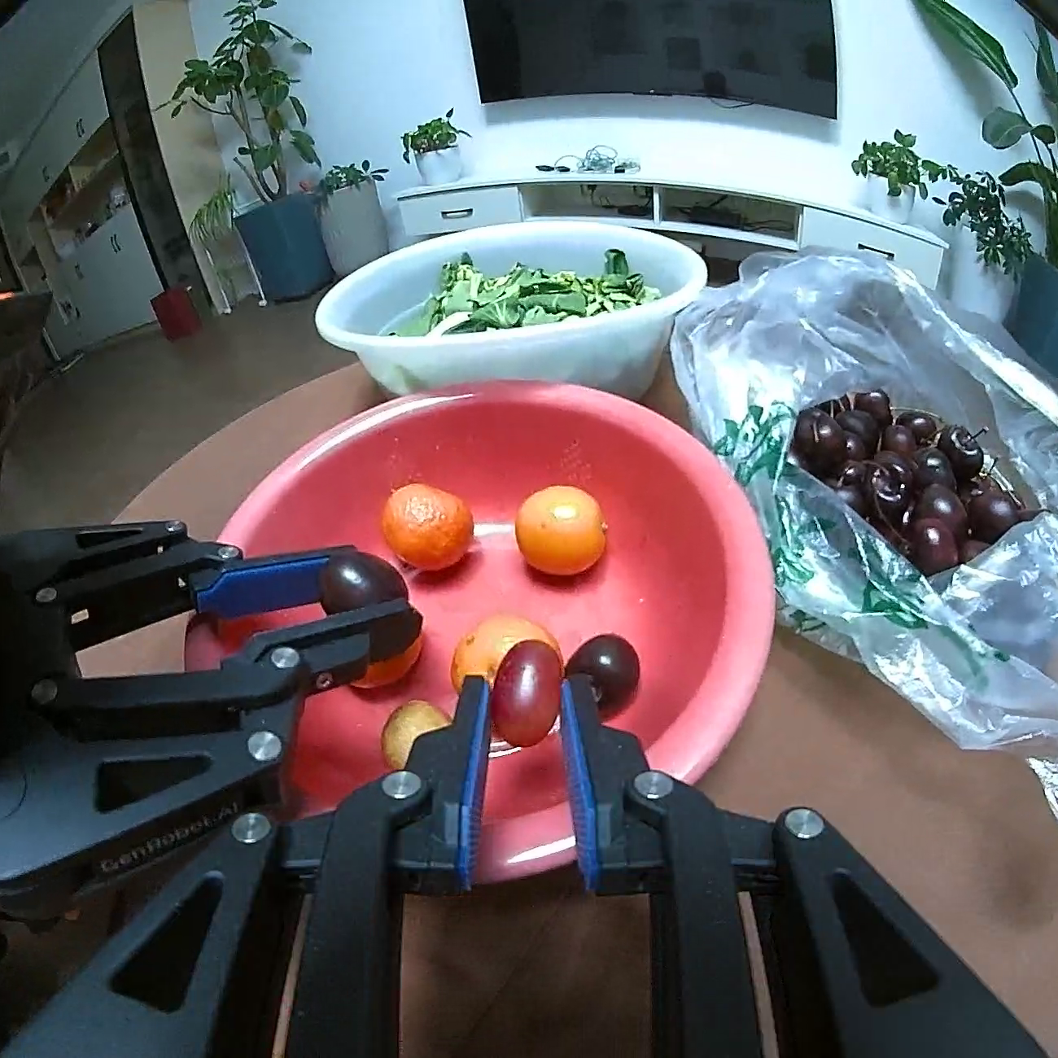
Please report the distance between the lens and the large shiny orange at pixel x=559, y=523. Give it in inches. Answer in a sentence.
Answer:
That's 7.5 inches.
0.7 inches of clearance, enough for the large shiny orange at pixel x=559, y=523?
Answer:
No
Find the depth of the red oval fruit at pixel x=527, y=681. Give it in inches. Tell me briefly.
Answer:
4.8 inches from the camera.
